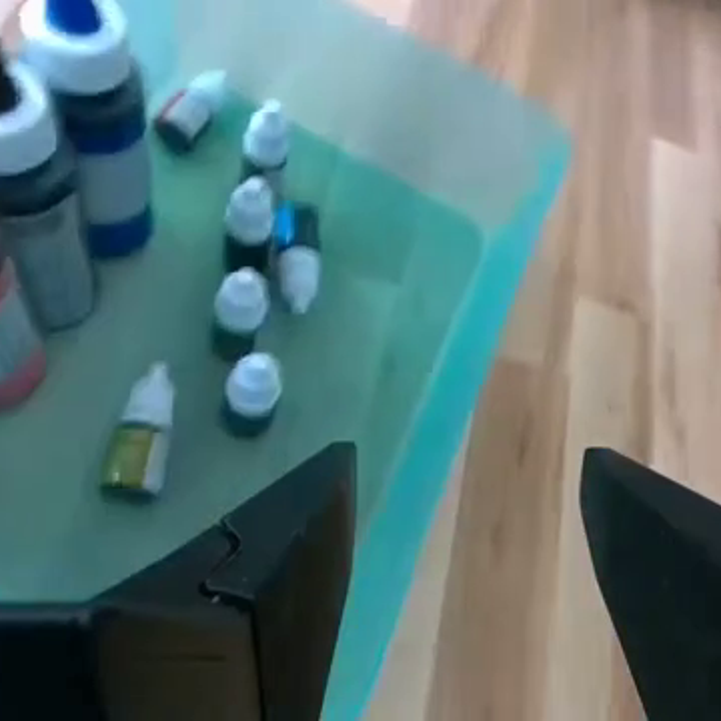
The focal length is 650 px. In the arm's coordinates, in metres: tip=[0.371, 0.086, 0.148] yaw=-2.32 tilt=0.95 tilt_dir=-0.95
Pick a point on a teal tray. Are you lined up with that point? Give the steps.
Teal tray: pixel (469, 341)
Where the gripper would land if it went straight down: (343, 635)
Error right in the image ≈ 0.048 m
Error up in the image ≈ 0.126 m
Image right, in the arm's axes = (cos(yaw), sin(yaw)) = (cos(-2.32), sin(-2.32)) = (-0.681, -0.732)
Image up, in the arm's axes = (-sin(yaw), cos(yaw)) = (0.732, -0.681)
Move = error right × image right + error up × image up = 0.048 × (-0.681, -0.732) + 0.126 × (0.732, -0.681) = (0.060, -0.121) m
New position = tip + move = (0.371, 0.086) + (0.060, -0.121) = (0.431, -0.035) m
Distance to move = √(0.060² + (-0.121)²) = 0.135 m
Lined up (within 0.02 m)? 0.135 ≥ 0.02, so no
